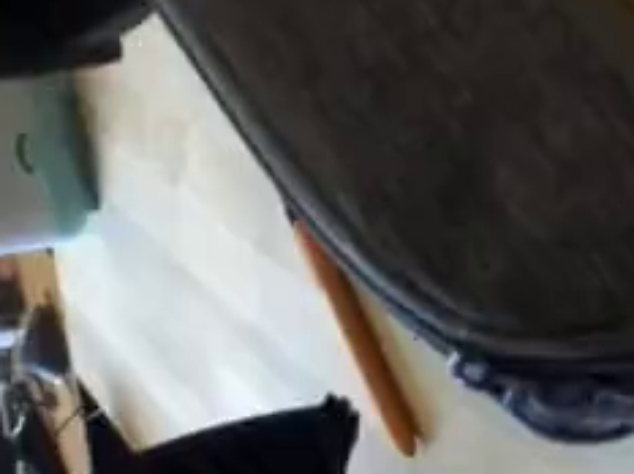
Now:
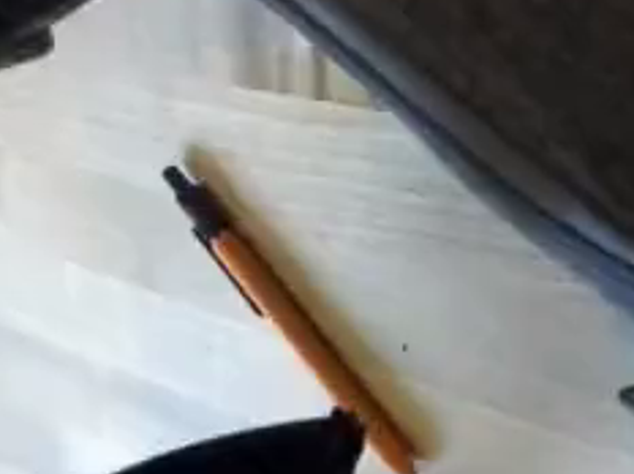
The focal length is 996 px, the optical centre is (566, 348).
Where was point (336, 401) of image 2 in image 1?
[356, 380]
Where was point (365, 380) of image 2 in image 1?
[388, 358]
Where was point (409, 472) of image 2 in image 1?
[410, 448]
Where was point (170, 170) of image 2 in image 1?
hidden
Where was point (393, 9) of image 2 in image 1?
[247, 61]
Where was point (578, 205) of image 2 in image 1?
[347, 243]
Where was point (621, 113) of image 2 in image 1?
[406, 167]
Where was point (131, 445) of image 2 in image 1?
[252, 385]
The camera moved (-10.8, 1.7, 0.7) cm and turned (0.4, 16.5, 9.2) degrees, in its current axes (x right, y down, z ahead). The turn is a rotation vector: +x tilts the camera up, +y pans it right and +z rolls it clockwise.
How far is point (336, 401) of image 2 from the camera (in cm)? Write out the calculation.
Same point in image 1: (356, 380)
Lens distortion: small
Corrected for the turn = (356, 380) rotated by (-0.4, -16.5, -9.2) degrees = (38, 453)
Parallax in x = 38 − 336 = -298 px
Pixels from centre = 38 − 566 = -528 px
Depth = (focal length × move right − pixels from centre × move ahead) ÷ parallax = (996 × (-10.8) − (-528) × 0.7) ÷ (-298) = (-10756.8 − (-369.6)) ÷ (-298) = -10387.2 ÷ (-298) = 34.9 cm
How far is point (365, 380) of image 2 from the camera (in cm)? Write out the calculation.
Same point in image 1: (388, 358)
Lens distortion: small
Corrected for the turn = (388, 358) rotated by (-0.4, -16.5, -9.2) degrees = (73, 422)
Parallax in x = 73 − 365 = -292 px
Pixels from centre = 73 − 566 = -493 px
Depth = (focal length × move right − pixels from centre × move ahead) ÷ parallax = (996 × (-10.8) − (-493) × 0.7) ÷ (-292) = (-10756.8 − (-345.1)) ÷ (-292) = -10411.7 ÷ (-292) = 35.7 cm
